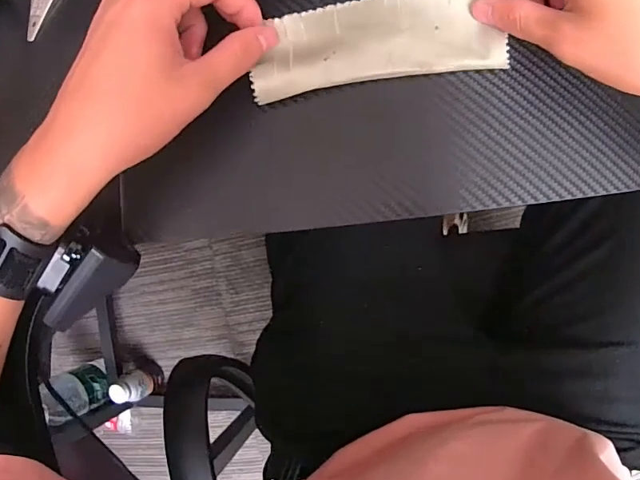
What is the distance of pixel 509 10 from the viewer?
0.670 feet

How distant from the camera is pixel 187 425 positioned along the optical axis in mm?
431

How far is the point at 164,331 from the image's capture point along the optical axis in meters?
1.107

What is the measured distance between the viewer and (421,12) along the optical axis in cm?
23.3

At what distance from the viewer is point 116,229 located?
27.2 cm

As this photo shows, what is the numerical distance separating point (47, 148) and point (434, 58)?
19.6cm

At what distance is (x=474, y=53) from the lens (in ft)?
0.750

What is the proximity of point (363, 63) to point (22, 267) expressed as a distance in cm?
20.3

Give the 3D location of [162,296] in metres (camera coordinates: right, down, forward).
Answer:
(-0.370, 0.137, 1.109)

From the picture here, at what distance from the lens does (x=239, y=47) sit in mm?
231

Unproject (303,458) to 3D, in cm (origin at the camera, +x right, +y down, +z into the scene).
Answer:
(-2.3, 23.6, 49.6)

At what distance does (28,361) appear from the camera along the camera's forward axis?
291 mm

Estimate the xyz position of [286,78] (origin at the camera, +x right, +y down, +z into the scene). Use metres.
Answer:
(-0.018, -0.082, 0.244)

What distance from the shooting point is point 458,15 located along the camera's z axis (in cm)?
23.0
